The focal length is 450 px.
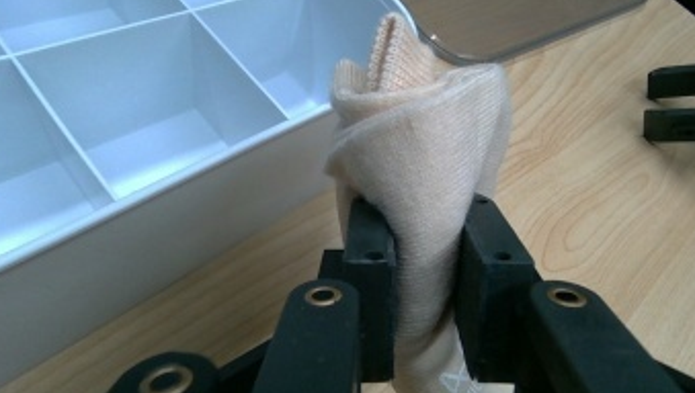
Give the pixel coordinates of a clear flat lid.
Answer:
(515, 5)

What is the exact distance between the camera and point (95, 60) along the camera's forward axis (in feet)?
0.540

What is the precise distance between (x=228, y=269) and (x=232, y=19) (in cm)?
10.5

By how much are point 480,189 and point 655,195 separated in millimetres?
239

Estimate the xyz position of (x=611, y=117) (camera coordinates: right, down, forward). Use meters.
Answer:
(0.190, -0.057, 0.308)

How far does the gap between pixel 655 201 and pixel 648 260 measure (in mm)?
50

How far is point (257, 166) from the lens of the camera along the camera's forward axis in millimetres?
137

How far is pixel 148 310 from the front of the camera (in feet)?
0.556

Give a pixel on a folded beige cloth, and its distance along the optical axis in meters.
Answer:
[423, 127], 0.081 meters

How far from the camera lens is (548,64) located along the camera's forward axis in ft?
1.063

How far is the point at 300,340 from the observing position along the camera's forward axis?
6.1 cm

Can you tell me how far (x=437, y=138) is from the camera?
8.2cm

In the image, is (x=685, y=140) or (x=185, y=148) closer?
(x=185, y=148)

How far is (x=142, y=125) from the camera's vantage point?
0.205m

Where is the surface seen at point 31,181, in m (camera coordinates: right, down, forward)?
(-0.123, -0.006, 0.181)

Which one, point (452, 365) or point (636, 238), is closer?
point (452, 365)

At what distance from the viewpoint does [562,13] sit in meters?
0.366

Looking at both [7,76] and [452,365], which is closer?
[452,365]

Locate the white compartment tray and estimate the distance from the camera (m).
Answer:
[148, 224], 0.120 m

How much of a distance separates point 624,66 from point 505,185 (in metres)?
0.200
